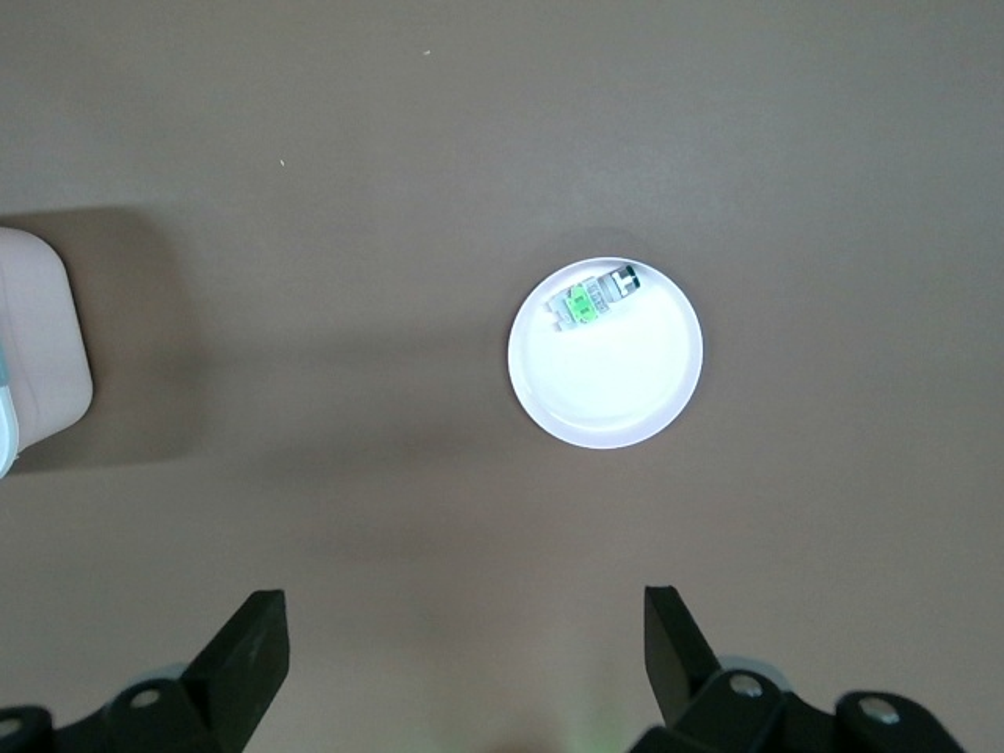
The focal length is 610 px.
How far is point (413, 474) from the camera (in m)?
0.625
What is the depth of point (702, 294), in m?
0.578
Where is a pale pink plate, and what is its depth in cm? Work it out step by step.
Position in the image: (612, 391)
Edges: (535, 422), (674, 284)
Size in pixels = sqrt((674 - 535)**2 + (422 - 284)**2) = 196 px
Actual size ~ 18.6 cm
Distance = focal length * actual size / size in pixels = 610 * 18.6 / 196 = 57.9 cm
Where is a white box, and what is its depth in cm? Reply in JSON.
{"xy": [38, 355], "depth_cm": 52.3}
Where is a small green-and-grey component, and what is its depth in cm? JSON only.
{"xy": [592, 297], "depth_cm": 55.3}
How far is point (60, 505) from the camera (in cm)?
64.2
